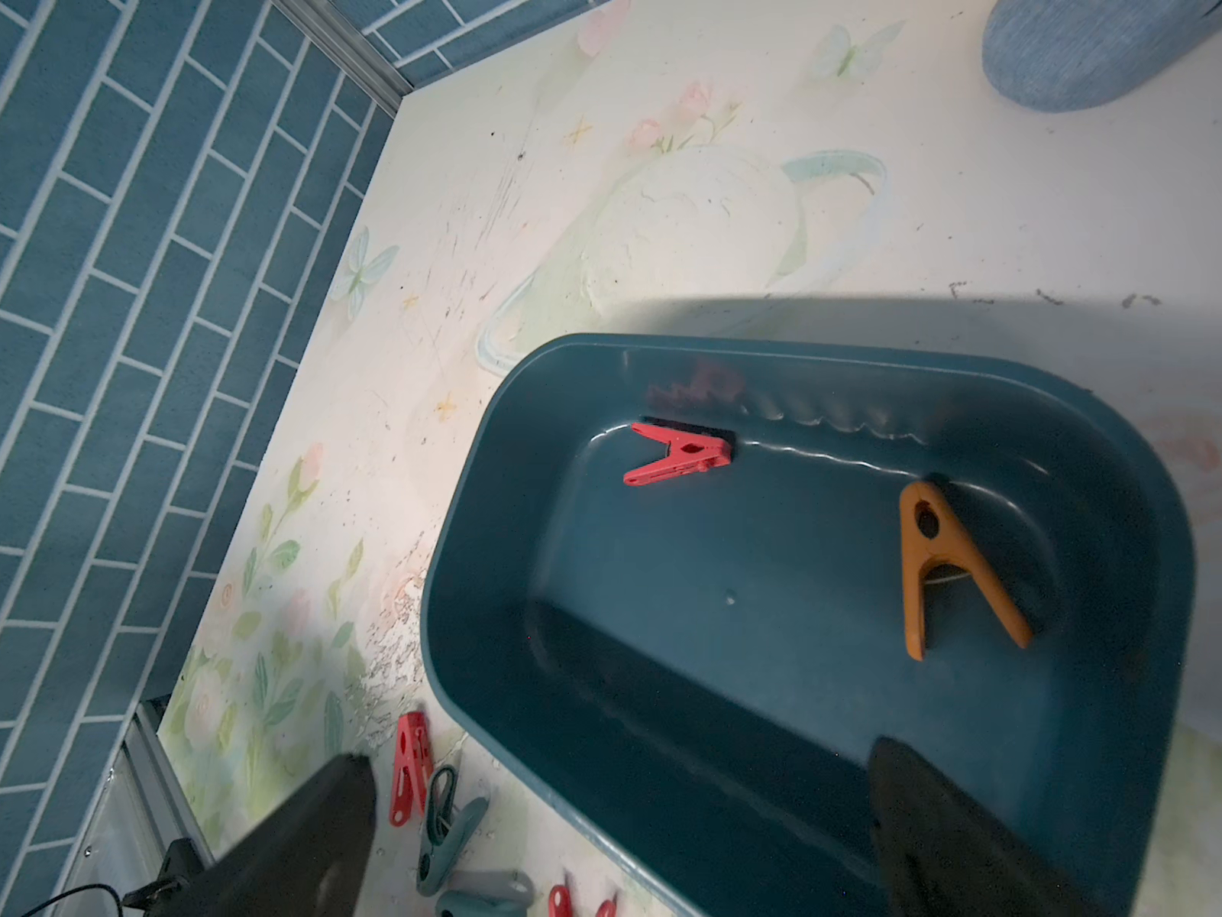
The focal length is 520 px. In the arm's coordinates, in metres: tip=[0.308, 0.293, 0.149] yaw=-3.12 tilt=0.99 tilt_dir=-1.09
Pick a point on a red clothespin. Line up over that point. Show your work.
Red clothespin: pixel (413, 743)
Spot straight below the gripper: (802, 733)
Gap right in the picture ≈ -0.223 m
Gap up in the picture ≈ -0.013 m
Picture right, in the arm's axes = (cos(yaw), sin(yaw)) = (cos(-3.12), sin(-3.12)) = (-1.000, -0.022)
Picture up, in the arm's axes = (-sin(yaw), cos(yaw)) = (0.022, -1.000)
Move = gap right × picture right + gap up × picture up = -0.223 × (-1.000, -0.022) + (-0.013) × (0.022, -1.000) = (0.223, 0.018) m
Goal = tip + move = (0.308, 0.293) + (0.223, 0.018) = (0.531, 0.311) m
Distance to move = √(0.223² + 0.018²) = 0.224 m
Already lined up (within 0.02 m)? 0.224 ≥ 0.02, so no
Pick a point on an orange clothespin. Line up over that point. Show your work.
Orange clothespin: pixel (938, 542)
Spot straight below the gripper: (802, 733)
Gap right in the picture ≈ 0.056 m
Gap up in the picture ≈ 0.059 m
Picture right, in the arm's axes = (cos(yaw), sin(yaw)) = (cos(-3.12), sin(-3.12)) = (-1.000, -0.022)
Picture up, in the arm's axes = (-sin(yaw), cos(yaw)) = (0.022, -1.000)
Move = gap right × picture right + gap up × picture up = 0.056 × (-1.000, -0.022) + 0.059 × (0.022, -1.000) = (-0.055, -0.060) m
Goal = tip + move = (0.308, 0.293) + (-0.055, -0.060) = (0.253, 0.233) m
Distance to move = √((-0.055)² + (-0.060)²) = 0.081 m
Already lined up (within 0.02 m)? 0.081 ≥ 0.02, so no
